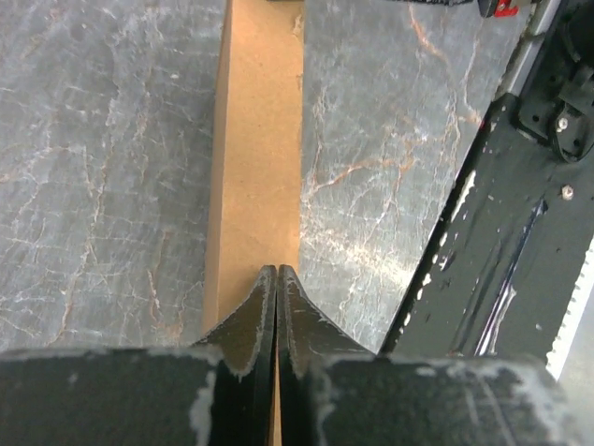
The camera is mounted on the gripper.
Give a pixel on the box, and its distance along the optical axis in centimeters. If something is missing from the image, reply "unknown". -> 257,139, 15.8 centimetres
